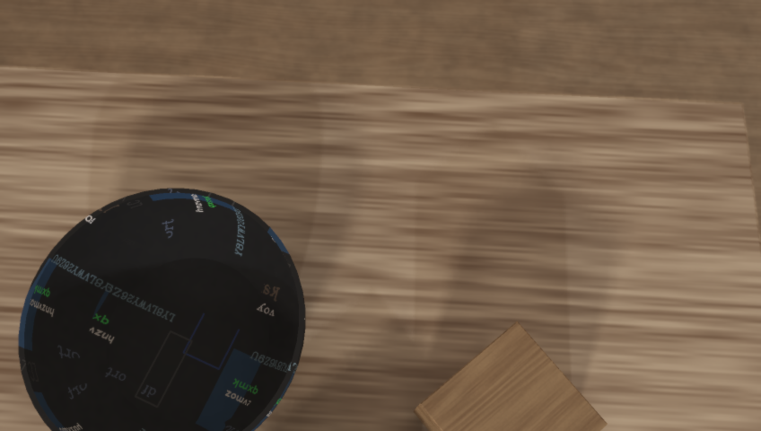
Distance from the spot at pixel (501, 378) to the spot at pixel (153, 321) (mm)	131 mm
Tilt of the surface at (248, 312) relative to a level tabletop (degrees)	0°
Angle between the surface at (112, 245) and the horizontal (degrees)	65°
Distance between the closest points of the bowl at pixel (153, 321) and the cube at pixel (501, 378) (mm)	42 mm
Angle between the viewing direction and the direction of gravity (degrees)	19°
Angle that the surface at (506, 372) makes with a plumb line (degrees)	90°
